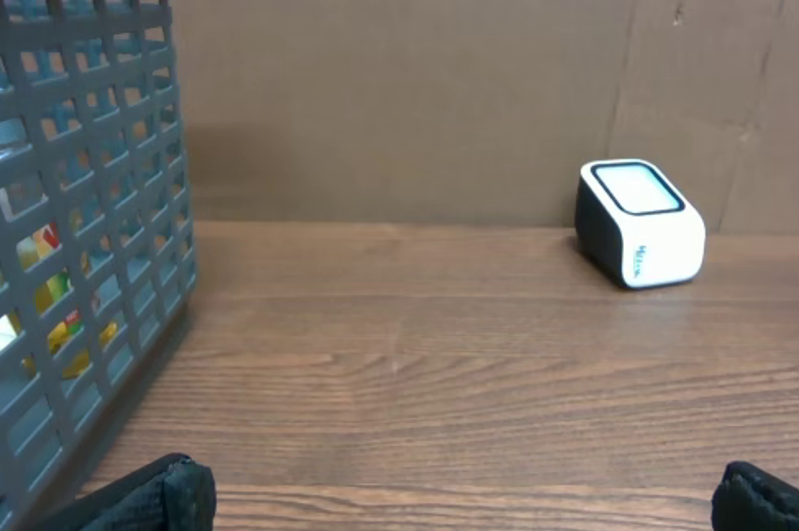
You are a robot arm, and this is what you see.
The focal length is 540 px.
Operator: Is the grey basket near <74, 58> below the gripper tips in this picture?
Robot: No.
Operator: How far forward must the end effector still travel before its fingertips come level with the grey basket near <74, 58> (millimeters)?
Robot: 191mm from the fingertips.
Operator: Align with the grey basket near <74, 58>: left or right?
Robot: The answer is left.
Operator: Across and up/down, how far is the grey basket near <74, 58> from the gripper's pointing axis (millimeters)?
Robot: Shift 173mm left and 64mm up.
